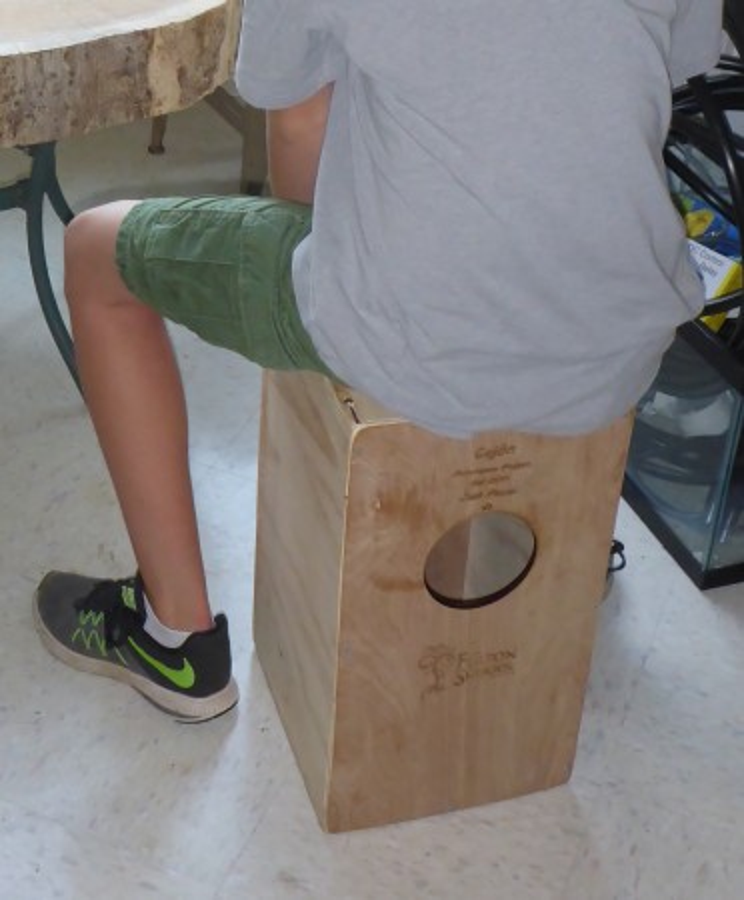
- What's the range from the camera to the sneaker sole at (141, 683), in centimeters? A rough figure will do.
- Somewhere near 250 centimeters.
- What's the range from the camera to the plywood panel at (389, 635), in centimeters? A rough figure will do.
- Somewhere near 226 centimeters.
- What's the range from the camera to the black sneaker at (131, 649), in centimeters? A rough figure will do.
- Somewhere near 251 centimeters.
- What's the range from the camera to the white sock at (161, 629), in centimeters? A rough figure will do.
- Somewhere near 249 centimeters.
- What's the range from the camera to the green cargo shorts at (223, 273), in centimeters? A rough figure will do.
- Somewhere near 218 centimeters.
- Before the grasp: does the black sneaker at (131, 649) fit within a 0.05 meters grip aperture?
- nope
